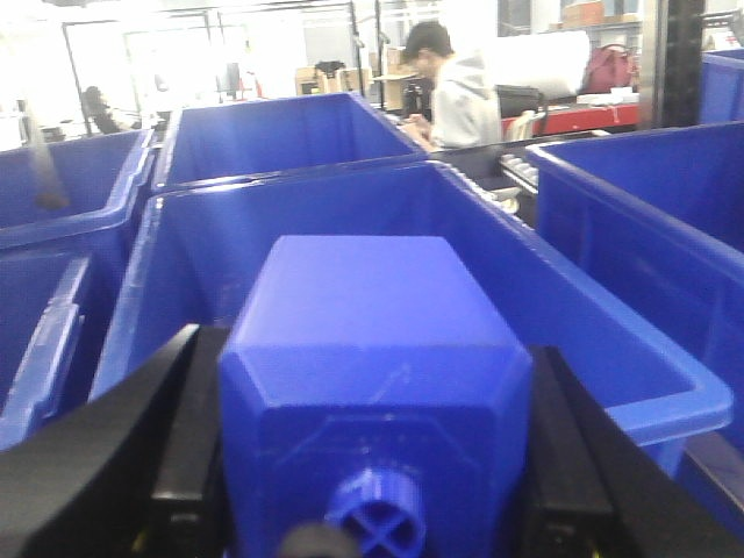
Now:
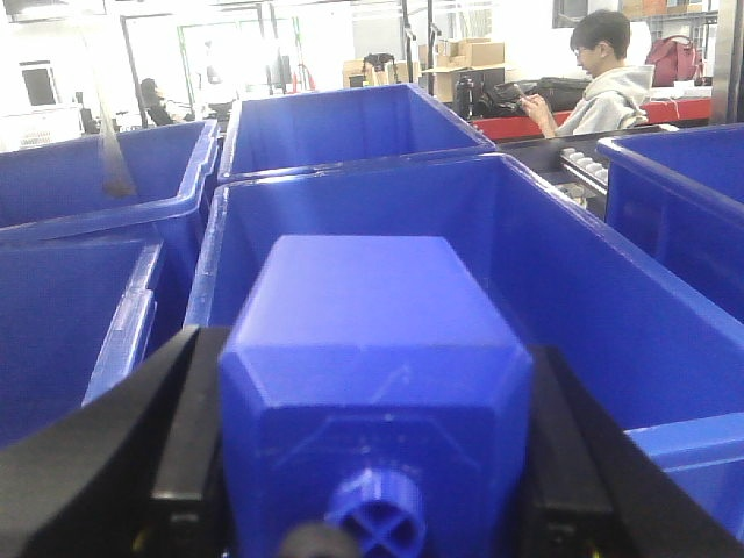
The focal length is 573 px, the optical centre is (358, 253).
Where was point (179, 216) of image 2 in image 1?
[108, 228]
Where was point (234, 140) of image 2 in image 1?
[171, 149]
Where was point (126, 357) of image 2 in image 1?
[46, 373]
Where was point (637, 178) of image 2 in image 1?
[561, 183]
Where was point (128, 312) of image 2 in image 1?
[51, 326]
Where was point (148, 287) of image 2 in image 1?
[73, 301]
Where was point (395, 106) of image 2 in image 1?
[337, 115]
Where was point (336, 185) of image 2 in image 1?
[273, 193]
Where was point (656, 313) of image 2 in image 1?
[570, 311]
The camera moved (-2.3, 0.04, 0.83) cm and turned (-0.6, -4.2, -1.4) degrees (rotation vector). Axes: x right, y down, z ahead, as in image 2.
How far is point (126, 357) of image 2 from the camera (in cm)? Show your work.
Match in image 1: (46, 373)
Lens distortion: small
Corrected for the turn = (46, 373) rotated by (0.6, 4.2, 1.4) degrees = (96, 356)
Parallax in x = 96 - 126 = -30 px
Pixels from centre = 96 - 358 = -262 px
Depth = (focal length * move right - pixels from centre * move ahead) / parallax = (573 * (-2.3) - (-262) * 0.83) / (-30) = (-1317.9 - (-217.46)) / (-30) = -1100.44 / (-30) = 36.7 cm
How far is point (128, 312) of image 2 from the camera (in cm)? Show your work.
Match in image 1: (51, 326)
Lens distortion: small
Corrected for the turn = (51, 326) rotated by (0.6, 4.2, 1.4) degrees = (102, 311)
Parallax in x = 102 - 128 = -26 px
Pixels from centre = 102 - 358 = -256 px
Depth = (focal length * move right - pixels from centre * move ahead) / parallax = (573 * (-2.3) - (-256) * 0.83) / (-26) = (-1317.9 - (-212.48)) / (-26) = -1105.42 / (-26) = 42.5 cm
